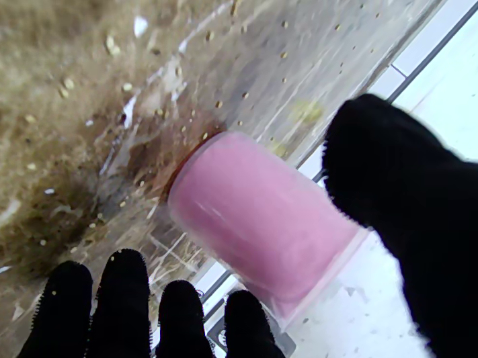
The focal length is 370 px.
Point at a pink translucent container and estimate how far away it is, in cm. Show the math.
Pixel: (254, 211)
Endpoints: (221, 260), (304, 176)
Apparent span = √((304 − 221)² + (260 − 176)²) = 118 px
Physical span ≈ 5.4 cm
Depth = focal length × physical span ÷ apparent span = 370 × 5.4 ÷ 118 = 16.9 cm
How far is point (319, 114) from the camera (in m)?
0.336
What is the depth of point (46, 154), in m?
0.102
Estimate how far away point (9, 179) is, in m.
0.098
